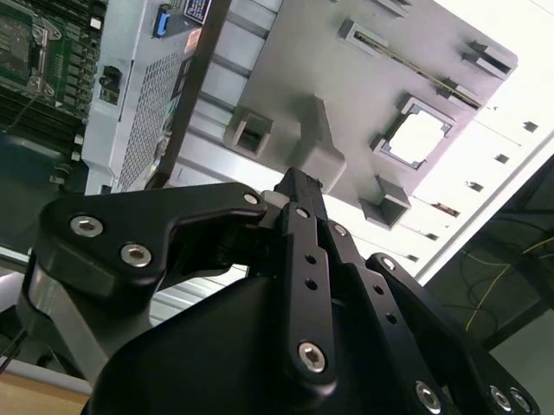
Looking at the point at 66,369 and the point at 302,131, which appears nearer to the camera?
the point at 302,131

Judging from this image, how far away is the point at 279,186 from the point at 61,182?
0.28 metres

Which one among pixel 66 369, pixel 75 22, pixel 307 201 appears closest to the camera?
pixel 307 201

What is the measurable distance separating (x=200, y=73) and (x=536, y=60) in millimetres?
316

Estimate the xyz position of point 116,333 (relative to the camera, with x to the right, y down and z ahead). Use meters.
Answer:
(-0.031, 0.025, 0.065)

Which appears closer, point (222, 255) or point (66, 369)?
point (222, 255)

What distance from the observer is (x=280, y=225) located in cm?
11.1

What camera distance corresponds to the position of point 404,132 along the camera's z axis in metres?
0.34

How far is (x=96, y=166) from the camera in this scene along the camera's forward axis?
0.21 metres

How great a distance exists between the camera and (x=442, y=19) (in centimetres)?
29.9

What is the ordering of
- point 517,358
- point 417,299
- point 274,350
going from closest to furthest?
point 274,350, point 417,299, point 517,358

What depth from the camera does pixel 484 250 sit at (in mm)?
1440

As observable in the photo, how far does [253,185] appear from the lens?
0.40m

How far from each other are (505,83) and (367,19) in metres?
0.15

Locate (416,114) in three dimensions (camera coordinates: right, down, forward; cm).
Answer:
(13.7, -8.9, 33.1)

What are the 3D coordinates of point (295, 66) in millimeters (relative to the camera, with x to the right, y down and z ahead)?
(19, -133, 325)

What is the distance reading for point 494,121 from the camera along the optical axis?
351 mm

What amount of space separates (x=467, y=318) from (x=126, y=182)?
1881mm

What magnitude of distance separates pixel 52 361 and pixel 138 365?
2.45m

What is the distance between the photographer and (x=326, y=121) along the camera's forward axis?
0.28 metres

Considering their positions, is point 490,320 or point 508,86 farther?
point 490,320

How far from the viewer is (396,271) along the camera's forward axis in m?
0.11
